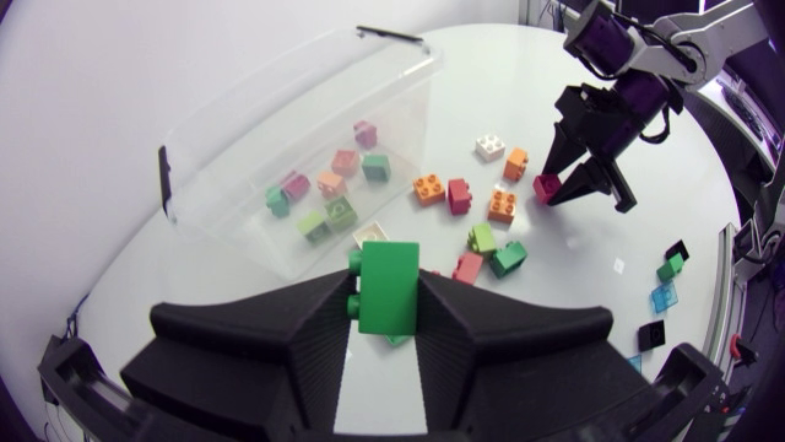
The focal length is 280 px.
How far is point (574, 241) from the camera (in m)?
0.276
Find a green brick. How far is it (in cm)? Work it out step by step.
Location: (389, 281)
Edge pixels: (381, 334), (384, 240)
Apparent size = sqrt((384 - 381)**2 + (334 - 240)**2) = 94 px
True size ~ 3.4 cm
Distance = focal length * true size / apparent size = 280 * 3.4 / 94 = 10.1 cm
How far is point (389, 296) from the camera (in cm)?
9.4
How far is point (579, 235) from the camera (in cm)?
27.8
